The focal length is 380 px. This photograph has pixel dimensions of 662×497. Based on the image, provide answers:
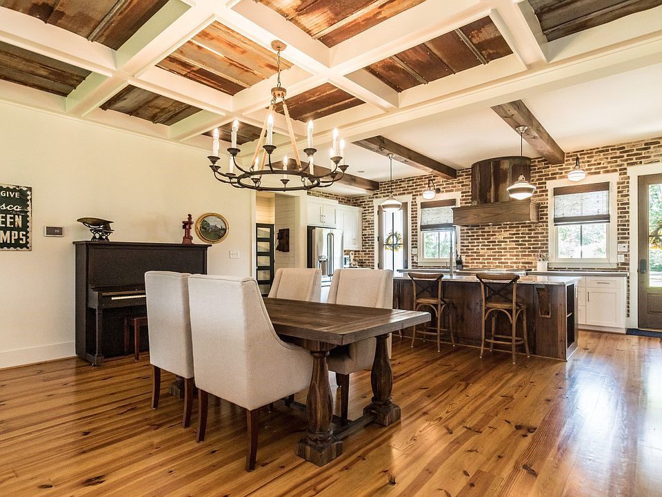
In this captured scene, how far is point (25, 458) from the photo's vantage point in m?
2.04

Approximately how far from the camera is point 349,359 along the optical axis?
2467 millimetres

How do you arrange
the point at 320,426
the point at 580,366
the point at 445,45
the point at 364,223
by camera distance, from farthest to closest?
the point at 364,223 → the point at 580,366 → the point at 445,45 → the point at 320,426

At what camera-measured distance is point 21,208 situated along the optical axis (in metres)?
3.81

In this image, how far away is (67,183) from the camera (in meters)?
4.12

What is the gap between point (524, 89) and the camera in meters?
3.19

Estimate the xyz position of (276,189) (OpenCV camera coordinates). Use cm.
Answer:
(-38, -41, 269)

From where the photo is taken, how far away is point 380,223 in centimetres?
838

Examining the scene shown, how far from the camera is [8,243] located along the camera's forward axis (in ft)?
12.2

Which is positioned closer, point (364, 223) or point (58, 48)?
point (58, 48)

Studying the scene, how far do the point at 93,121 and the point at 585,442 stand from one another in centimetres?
526

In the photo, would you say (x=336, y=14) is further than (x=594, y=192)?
No

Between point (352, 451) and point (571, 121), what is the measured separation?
4.58 meters

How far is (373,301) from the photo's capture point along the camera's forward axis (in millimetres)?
2990

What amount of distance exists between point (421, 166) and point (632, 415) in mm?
4299

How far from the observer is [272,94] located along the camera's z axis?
2740 millimetres

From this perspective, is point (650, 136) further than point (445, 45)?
Yes

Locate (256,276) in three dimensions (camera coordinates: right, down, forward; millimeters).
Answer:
(-1256, 473, 6500)

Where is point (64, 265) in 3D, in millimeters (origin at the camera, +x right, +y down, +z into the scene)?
(-2851, 181, 4105)

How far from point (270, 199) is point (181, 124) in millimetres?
3462

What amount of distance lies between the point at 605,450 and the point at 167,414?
267cm

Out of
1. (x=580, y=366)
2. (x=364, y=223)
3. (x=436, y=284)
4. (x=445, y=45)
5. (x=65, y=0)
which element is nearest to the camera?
(x=65, y=0)

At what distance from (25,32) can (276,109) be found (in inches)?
88.0
